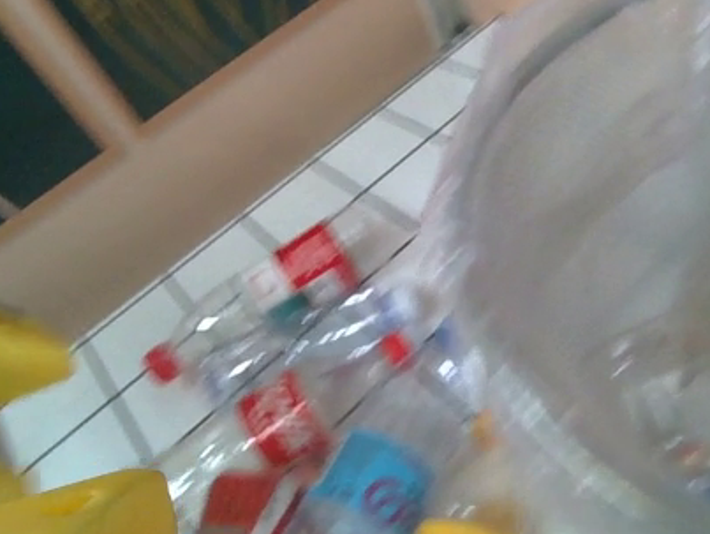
Comparing how far the spot at pixel x=145, y=6 and the spot at pixel x=150, y=436 are from the camera, the farther is the spot at pixel x=145, y=6.
The actual distance between the spot at pixel x=69, y=74 and the spot at pixel x=150, y=436 is close to 355 mm.
The estimated depth of the spot at pixel x=185, y=341 from the camera is 624 mm.
In this photo, of the spot at pixel x=670, y=53 and the spot at pixel x=69, y=74, the more distant one is the spot at pixel x=69, y=74.
As for the spot at pixel x=687, y=145 and the spot at pixel x=469, y=215, the farther away is the spot at pixel x=687, y=145.
In the real scene, the spot at pixel x=185, y=341 and the spot at pixel x=145, y=6 are separated by 339 mm, point to point.
